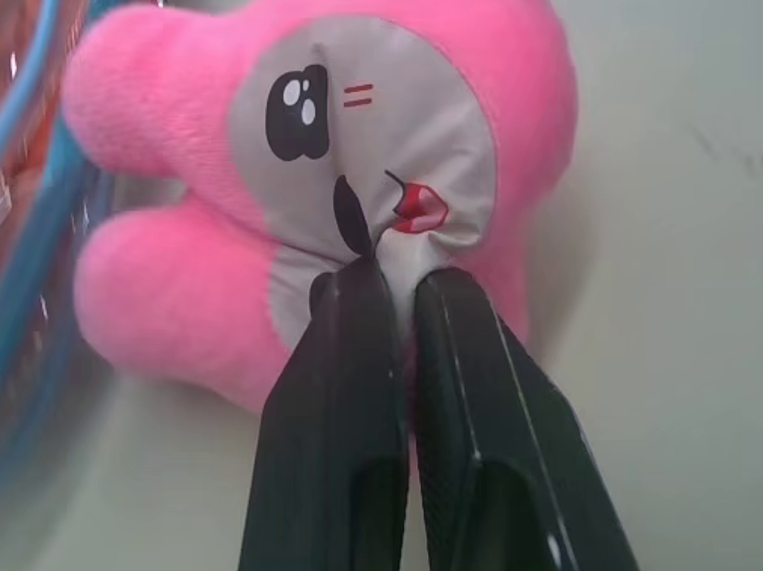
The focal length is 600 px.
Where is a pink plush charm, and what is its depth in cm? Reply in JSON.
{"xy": [380, 107], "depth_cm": 9.1}
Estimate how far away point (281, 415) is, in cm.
6.4
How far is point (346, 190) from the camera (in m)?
0.094
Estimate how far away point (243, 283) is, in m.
0.106
